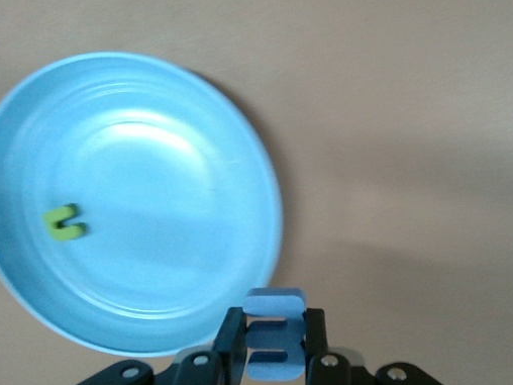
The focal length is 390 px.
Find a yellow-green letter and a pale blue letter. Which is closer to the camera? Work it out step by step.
Yellow-green letter: pixel (58, 221), depth ≈ 26.6 cm
Pale blue letter: pixel (274, 333), depth ≈ 15.0 cm
Depths: 15.0 < 26.6
Closer: pale blue letter
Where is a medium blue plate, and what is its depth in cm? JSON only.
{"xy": [125, 203], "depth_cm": 26.6}
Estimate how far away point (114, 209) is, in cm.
26.8
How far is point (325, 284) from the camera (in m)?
0.274
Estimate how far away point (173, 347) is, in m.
0.263
